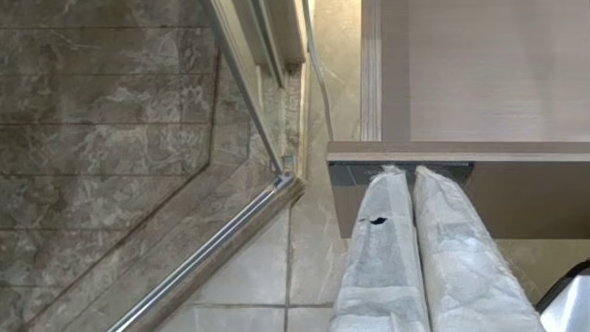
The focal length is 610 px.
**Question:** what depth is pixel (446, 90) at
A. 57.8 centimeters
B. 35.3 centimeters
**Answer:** A

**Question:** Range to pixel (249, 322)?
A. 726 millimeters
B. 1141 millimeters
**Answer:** A

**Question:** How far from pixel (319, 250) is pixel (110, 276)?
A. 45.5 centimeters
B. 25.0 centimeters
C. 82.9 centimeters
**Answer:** B

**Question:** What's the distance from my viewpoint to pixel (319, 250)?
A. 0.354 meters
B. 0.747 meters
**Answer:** B

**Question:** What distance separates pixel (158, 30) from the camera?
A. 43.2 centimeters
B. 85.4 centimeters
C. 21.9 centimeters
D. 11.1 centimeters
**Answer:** B

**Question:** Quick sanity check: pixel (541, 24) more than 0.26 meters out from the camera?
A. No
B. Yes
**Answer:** B

